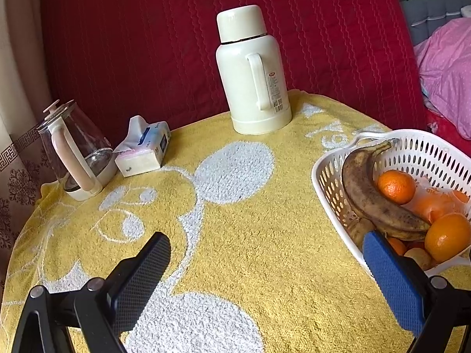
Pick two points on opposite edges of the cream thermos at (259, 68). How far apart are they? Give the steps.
Real size ≈ 11.9 cm
Endpoints: (220, 78), (282, 63)
Size in pixels = sqrt((282 - 220)^2 + (78 - 63)^2) = 64 px
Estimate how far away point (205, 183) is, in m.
0.356
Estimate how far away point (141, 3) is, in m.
0.736
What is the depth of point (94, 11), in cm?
69.2
